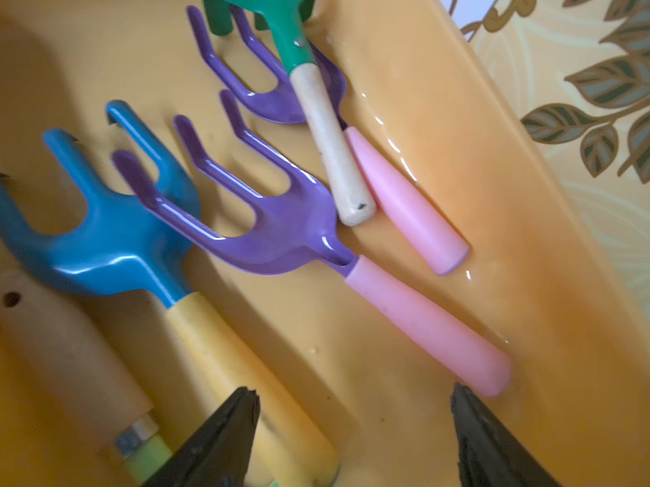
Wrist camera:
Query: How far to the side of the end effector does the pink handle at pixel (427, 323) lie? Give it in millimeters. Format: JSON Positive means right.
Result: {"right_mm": 43}
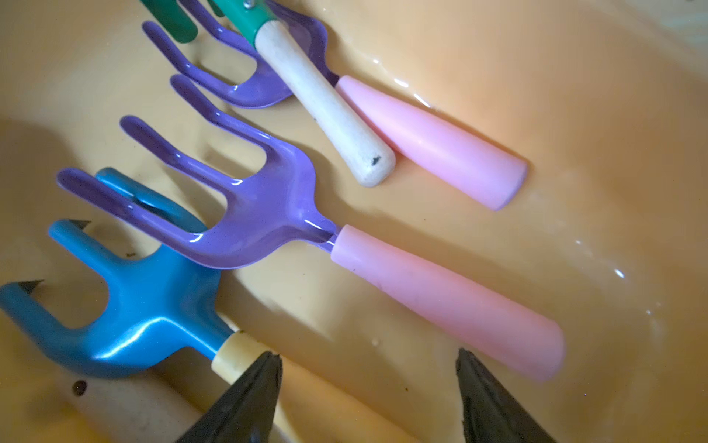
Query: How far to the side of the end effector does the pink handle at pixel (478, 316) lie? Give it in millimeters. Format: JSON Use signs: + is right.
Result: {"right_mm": 49}
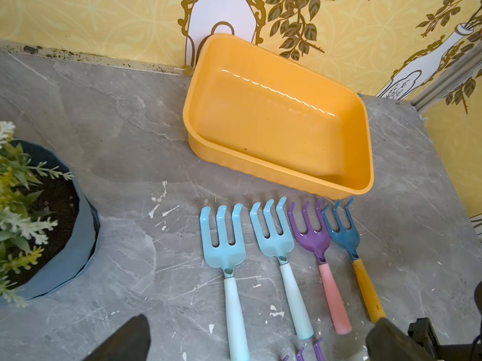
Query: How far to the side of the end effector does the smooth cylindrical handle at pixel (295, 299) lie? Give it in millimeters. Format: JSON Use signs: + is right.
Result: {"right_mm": 62}
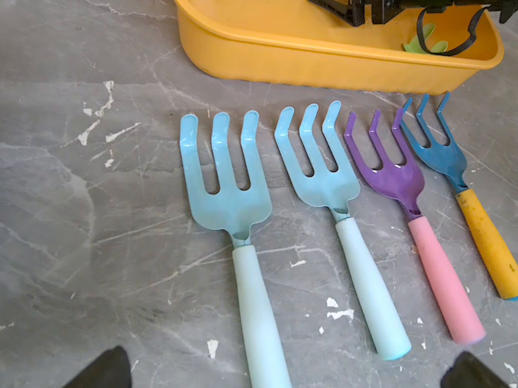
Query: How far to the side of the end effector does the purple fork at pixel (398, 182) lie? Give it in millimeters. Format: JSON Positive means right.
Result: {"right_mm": 116}
